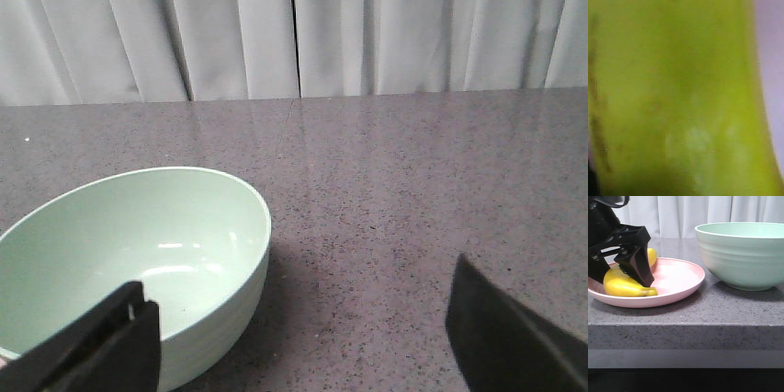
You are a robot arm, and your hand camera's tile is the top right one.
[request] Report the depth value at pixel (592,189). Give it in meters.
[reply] around 0.110m
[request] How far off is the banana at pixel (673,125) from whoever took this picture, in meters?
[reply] around 0.094m
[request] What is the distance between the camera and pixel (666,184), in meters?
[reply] around 0.094m
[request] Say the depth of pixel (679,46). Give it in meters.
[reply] around 0.096m
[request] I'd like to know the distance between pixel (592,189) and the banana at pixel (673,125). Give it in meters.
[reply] around 0.029m
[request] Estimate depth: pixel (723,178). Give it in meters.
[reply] around 0.092m
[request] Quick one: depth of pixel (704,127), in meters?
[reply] around 0.094m
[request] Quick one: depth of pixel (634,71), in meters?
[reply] around 0.097m
